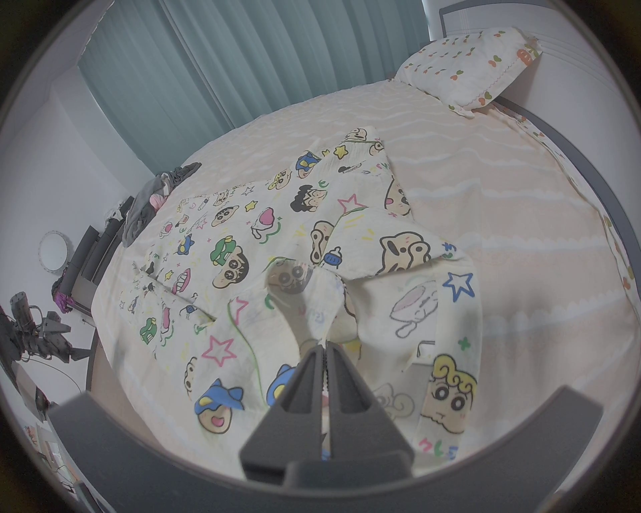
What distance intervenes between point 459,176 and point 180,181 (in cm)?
99.8

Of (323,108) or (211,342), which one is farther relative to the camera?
(323,108)

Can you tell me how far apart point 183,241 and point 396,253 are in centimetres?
34.7

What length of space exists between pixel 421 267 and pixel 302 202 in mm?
162

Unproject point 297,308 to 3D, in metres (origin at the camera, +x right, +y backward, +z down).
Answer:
(-0.017, -0.122, 0.038)

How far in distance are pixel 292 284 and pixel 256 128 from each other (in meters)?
0.901

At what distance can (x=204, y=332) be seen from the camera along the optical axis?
141 mm

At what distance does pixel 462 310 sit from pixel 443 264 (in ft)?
0.125

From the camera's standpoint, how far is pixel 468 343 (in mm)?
81

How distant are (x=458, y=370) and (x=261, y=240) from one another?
218 millimetres

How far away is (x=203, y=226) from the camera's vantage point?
0.903ft

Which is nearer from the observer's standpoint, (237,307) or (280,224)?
(237,307)

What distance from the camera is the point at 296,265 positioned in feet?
0.467

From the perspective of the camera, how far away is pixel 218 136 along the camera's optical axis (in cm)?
129.8

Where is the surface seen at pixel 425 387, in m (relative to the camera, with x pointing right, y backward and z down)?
(0.066, -0.081, 0.082)

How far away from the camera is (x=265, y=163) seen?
0.356 m

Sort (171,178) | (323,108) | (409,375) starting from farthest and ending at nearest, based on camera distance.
(171,178) → (323,108) → (409,375)

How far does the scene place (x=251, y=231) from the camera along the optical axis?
203 millimetres

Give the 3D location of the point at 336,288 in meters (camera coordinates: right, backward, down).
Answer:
(0.011, -0.119, 0.022)

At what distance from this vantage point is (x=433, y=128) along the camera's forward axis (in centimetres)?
24.8

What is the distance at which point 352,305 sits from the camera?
0.393 ft

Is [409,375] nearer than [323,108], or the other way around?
[409,375]

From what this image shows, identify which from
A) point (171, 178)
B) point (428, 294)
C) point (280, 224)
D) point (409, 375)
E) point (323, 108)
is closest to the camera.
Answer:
point (409, 375)
